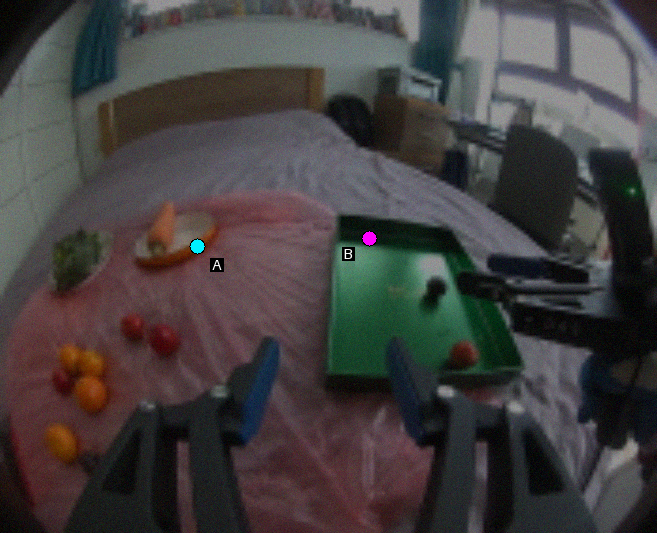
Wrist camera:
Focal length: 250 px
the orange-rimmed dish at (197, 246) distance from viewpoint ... 0.37 m.
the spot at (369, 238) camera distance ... 0.43 m.
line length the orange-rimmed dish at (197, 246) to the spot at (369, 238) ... 0.29 m.
